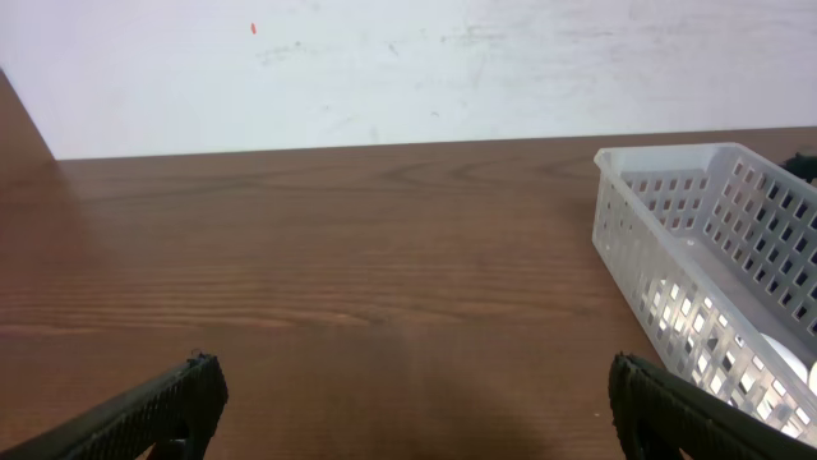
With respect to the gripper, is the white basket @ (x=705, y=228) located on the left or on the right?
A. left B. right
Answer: B
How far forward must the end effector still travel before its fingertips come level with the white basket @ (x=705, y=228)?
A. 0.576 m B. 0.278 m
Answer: B
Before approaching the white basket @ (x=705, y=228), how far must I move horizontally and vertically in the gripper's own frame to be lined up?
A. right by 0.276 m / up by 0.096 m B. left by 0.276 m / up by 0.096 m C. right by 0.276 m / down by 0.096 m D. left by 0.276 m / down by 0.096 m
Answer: C
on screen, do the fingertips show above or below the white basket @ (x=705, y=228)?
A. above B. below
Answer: B
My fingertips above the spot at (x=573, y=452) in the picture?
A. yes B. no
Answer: A
